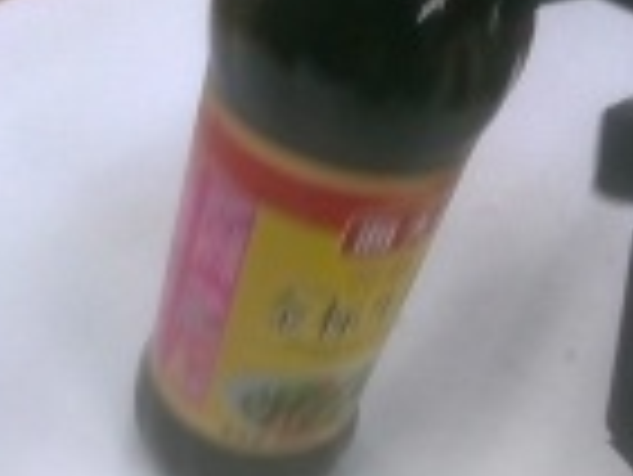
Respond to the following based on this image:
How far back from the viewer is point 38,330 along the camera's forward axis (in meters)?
0.314

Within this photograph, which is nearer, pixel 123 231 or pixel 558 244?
pixel 123 231

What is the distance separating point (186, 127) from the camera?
411 millimetres

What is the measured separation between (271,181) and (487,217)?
0.747 feet

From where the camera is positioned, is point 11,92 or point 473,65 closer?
point 473,65

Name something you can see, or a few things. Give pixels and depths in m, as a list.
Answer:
- bottle (343, 145): 0.193 m

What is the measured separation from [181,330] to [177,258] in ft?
0.064

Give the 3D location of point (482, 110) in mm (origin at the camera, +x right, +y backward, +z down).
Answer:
(32, -197, -25)

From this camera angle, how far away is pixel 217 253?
0.720 ft

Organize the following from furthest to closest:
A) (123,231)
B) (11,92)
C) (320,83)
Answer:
(11,92)
(123,231)
(320,83)

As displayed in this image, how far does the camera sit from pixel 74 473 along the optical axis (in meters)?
0.280

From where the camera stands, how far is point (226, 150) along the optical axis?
20.4cm

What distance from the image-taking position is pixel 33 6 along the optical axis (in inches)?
17.63

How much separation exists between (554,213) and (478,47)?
9.97 inches

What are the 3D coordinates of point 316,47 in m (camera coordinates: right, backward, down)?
(-0.001, -0.184, -0.036)

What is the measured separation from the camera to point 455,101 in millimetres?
190

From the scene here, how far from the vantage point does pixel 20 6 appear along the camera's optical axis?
1.460 ft

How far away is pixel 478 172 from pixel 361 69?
262mm
